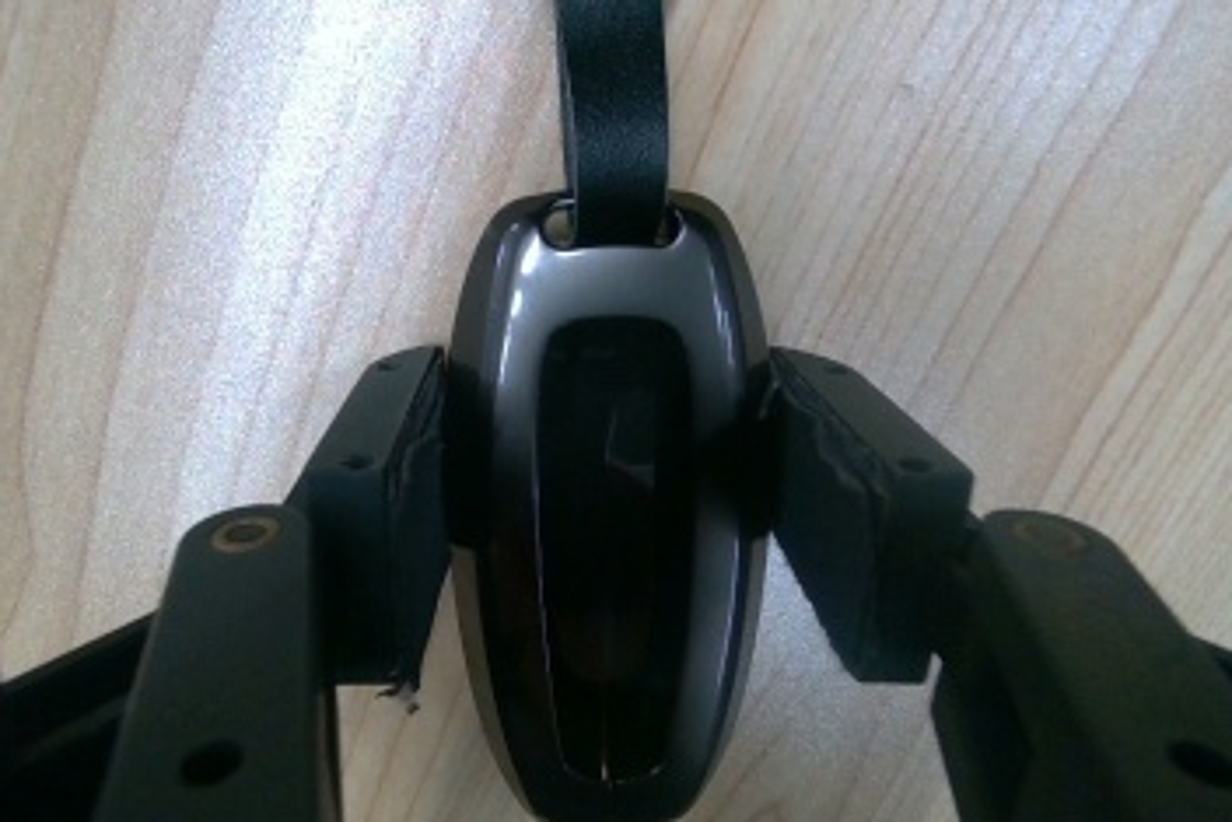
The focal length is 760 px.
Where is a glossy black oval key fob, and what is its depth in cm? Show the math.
Pixel: (610, 344)
Edge pixels: (449, 508), (747, 508)
Span in the image = 747 − 449 = 298 px
Actual span ≈ 3.6 cm
Depth = focal length × actual span / span in the image = 760 × 3.6 / 298 = 9.2 cm
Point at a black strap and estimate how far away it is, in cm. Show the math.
Pixel: (624, 176)
Edge pixels: (566, 124), (668, 119)
Span in the image = √((668 − 566)² + (124 − 119)²) = 102 px
Actual span ≈ 1.1 cm
Depth = focal length × actual span / span in the image = 760 × 1.1 / 102 = 8.2 cm
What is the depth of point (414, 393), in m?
0.09
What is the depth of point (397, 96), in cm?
10.0
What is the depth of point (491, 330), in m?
0.09
